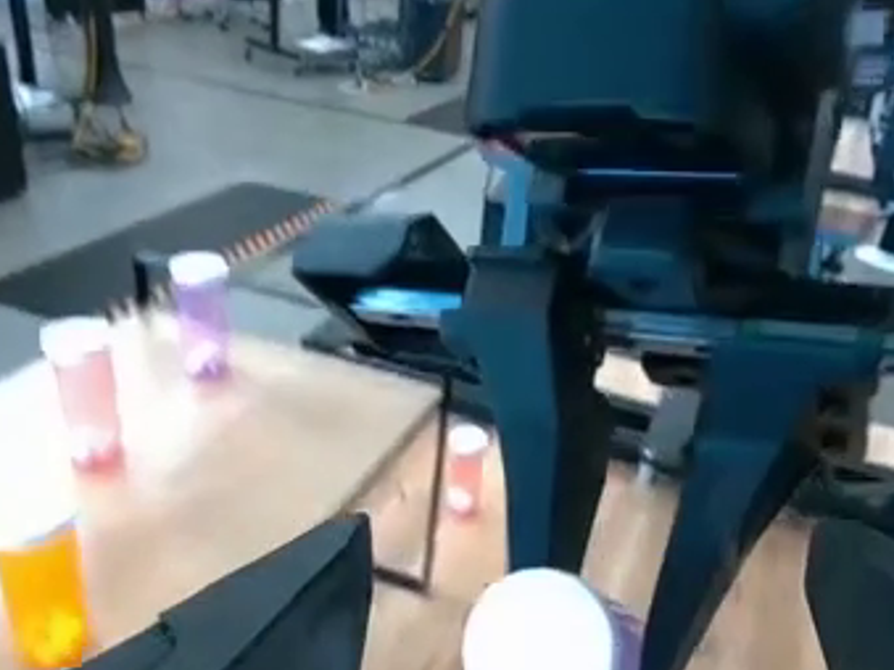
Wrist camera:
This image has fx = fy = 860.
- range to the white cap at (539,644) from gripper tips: 4.8 centimeters
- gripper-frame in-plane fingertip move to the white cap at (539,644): 0.9 centimeters left / 3.5 centimeters down
